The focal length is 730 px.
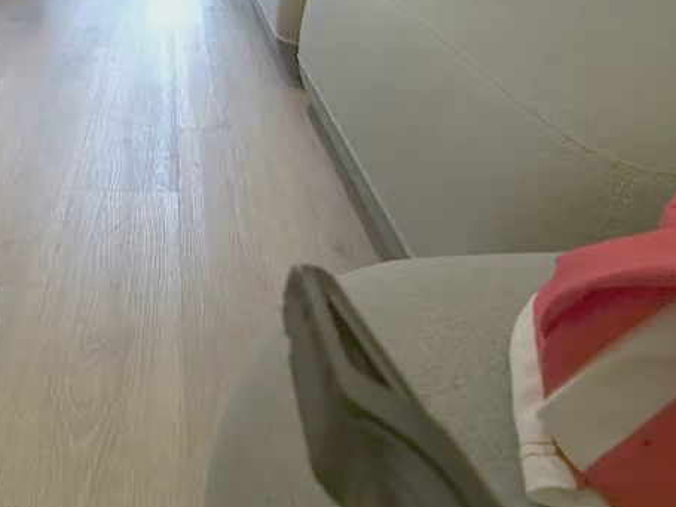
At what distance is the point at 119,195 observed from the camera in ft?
3.88

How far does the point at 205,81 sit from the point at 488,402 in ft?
5.11

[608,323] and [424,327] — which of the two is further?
[424,327]

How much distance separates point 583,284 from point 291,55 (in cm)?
156.9

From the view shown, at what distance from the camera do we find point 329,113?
135.7 centimetres

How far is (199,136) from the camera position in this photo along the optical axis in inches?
56.73

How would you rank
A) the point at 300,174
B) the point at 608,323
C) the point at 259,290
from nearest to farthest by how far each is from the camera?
the point at 608,323
the point at 259,290
the point at 300,174

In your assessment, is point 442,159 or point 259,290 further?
point 259,290

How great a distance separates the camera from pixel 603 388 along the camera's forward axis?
256mm

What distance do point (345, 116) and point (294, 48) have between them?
60.9cm

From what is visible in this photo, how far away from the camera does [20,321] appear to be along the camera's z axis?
0.86 meters

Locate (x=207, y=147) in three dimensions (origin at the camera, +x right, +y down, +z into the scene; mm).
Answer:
(-241, -198, 1391)

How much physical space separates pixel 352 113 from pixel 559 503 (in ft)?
3.01

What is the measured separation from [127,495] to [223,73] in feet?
4.31

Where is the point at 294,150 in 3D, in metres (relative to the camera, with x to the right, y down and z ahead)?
(-0.079, -0.193, 1.421)

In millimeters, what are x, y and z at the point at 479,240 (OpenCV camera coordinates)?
(122, -14, 730)

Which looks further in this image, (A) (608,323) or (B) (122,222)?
(B) (122,222)

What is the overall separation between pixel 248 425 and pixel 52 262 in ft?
2.30

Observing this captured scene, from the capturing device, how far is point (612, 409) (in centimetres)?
25.7

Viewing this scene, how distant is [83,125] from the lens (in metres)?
1.42

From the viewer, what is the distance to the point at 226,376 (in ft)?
2.77

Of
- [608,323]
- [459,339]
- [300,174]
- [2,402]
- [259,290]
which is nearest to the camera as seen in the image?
[608,323]

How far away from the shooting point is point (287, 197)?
125.7 centimetres
